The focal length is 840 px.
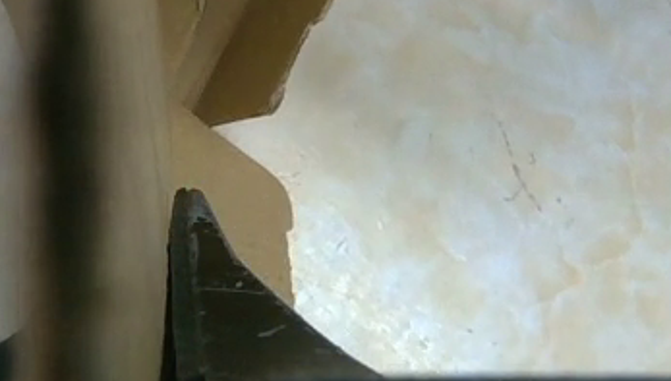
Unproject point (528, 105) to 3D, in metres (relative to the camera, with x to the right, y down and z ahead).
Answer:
(0.065, -0.030, 0.307)

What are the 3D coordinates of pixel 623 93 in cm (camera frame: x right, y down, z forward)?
(10.1, -3.6, 32.3)

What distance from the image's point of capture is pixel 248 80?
0.243 metres

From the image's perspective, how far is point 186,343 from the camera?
3.23 inches

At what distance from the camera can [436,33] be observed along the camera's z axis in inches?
11.85

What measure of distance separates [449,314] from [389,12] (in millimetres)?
104

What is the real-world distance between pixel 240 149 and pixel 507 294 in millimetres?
96

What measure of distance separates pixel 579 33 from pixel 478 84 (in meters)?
0.050

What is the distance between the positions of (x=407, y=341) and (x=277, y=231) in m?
0.051

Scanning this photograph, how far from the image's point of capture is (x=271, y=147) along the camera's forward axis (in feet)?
0.873

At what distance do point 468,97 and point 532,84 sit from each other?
2.7 centimetres

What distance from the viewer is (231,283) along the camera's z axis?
4.02 inches

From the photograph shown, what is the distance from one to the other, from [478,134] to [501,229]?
33mm

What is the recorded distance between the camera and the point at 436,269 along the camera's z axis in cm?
27.6

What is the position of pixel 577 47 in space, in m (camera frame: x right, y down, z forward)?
(0.086, -0.053, 0.322)

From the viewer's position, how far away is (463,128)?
0.294 meters

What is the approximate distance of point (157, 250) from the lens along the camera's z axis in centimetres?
11.2

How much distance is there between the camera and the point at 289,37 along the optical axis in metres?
0.241
